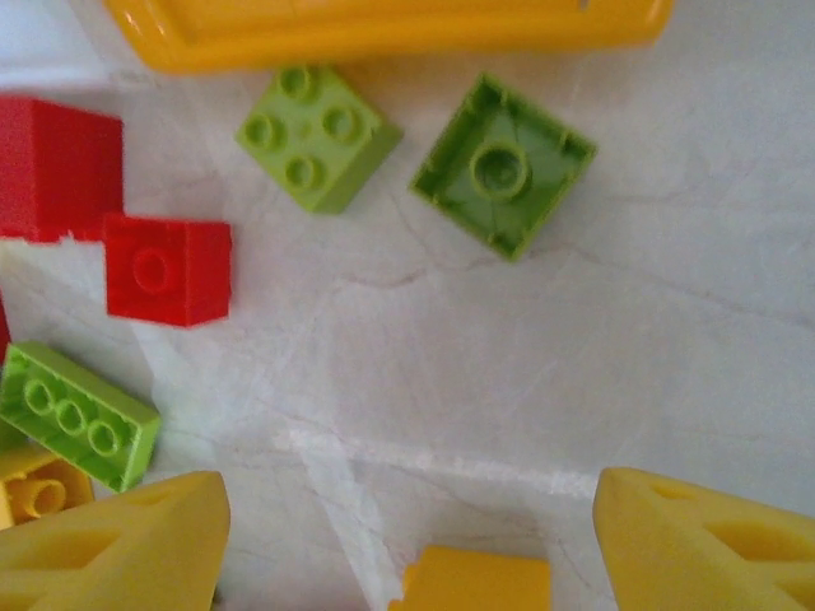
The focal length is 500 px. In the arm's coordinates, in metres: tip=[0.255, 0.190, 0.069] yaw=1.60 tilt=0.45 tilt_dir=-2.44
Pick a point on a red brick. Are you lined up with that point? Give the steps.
Red brick: at (167, 269)
Where the gripper would land: (464, 403)
Gap right in the picture ~ -0.083 m
Gap up in the picture ~ 0.040 m
Picture right, in the arm's axes = (cos(yaw), sin(yaw)) = (cos(1.60), sin(1.60)) = (-0.029, 1.000)
Picture up, in the arm's axes = (-sin(yaw), cos(yaw)) = (-1.000, -0.029)
Move = gap right * picture right + gap up * picture up = -0.083 * (-0.029, 1.000) + 0.040 * (-1.000, -0.029) = (-0.038, -0.084) m
New position = tip + move = (0.255, 0.190) + (-0.038, -0.084) = (0.217, 0.106) m
Length of the move = sqrt((-0.038)**2 + (-0.084)**2) = 0.092 m
Lined up (within 0.02 m)? 0.092 >= 0.02, so no
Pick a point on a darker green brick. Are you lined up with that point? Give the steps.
Darker green brick: at (502, 163)
Where the gripper would land: (464, 403)
Gap right in the picture ~ 0.013 m
Gap up in the picture ~ 0.066 m
Picture right, in the arm's axes = (cos(yaw), sin(yaw)) = (cos(1.60), sin(1.60)) = (-0.029, 1.000)
Picture up, in the arm's axes = (-sin(yaw), cos(yaw)) = (-1.000, -0.029)
Move = gap right * picture right + gap up * picture up = 0.013 * (-0.029, 1.000) + 0.066 * (-1.000, -0.029) = (-0.066, 0.011) m
New position = tip + move = (0.255, 0.190) + (-0.066, 0.011) = (0.189, 0.201) m
Length of the move = sqrt((-0.066)**2 + 0.011**2) = 0.067 m
Lined up (within 0.02 m)? 0.067 >= 0.02, so no
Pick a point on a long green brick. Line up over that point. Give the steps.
Long green brick: at (77, 414)
Where the gripper would land: (464, 403)
Gap right in the picture ~ -0.142 m
Gap up in the picture ~ -0.014 m
Picture right, in the arm's axes = (cos(yaw), sin(yaw)) = (cos(1.60), sin(1.60)) = (-0.029, 1.000)
Picture up, in the arm's axes = (-sin(yaw), cos(yaw)) = (-1.000, -0.029)
Move = gap right * picture right + gap up * picture up = -0.142 * (-0.029, 1.000) + (-0.014) * (-1.000, -0.029) = (0.018, -0.142) m
New position = tip + move = (0.255, 0.190) + (0.018, -0.142) = (0.273, 0.048) m
Length of the move = sqrt(0.018**2 + (-0.142)**2) = 0.143 m
Lined up before the move (within 0.02 m)? 0.143 >= 0.02, so no
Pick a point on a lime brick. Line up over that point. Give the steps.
Lime brick: at (316, 135)
Where the gripper would land: (464, 403)
Gap right in the picture ~ -0.035 m
Gap up in the picture ~ 0.075 m
Picture right, in the arm's axes = (cos(yaw), sin(yaw)) = (cos(1.60), sin(1.60)) = (-0.029, 1.000)
Picture up, in the arm's axes = (-sin(yaw), cos(yaw)) = (-1.000, -0.029)
Move = gap right * picture right + gap up * picture up = -0.035 * (-0.029, 1.000) + 0.075 * (-1.000, -0.029) = (-0.074, -0.037) m
New position = tip + move = (0.255, 0.190) + (-0.074, -0.037) = (0.181, 0.153) m
Length of the move = sqrt((-0.074)**2 + (-0.037)**2) = 0.083 m
Lined up before the move (within 0.02 m)? 0.083 >= 0.02, so no
